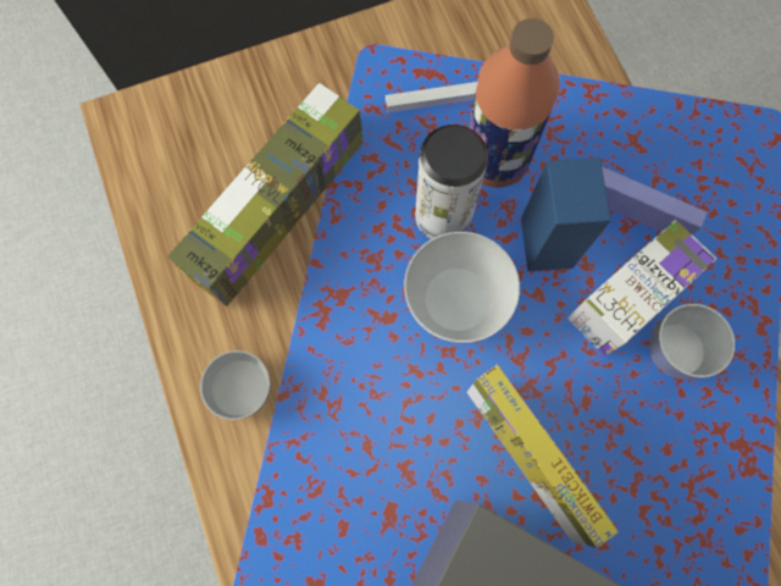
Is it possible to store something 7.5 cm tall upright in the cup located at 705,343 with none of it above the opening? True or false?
false

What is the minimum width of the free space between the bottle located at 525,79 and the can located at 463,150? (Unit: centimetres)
2.3

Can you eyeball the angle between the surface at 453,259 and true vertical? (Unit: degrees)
32

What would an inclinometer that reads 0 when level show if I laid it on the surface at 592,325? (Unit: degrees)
90

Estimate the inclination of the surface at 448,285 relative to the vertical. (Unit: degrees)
90

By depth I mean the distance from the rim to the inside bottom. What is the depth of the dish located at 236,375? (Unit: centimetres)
2.0

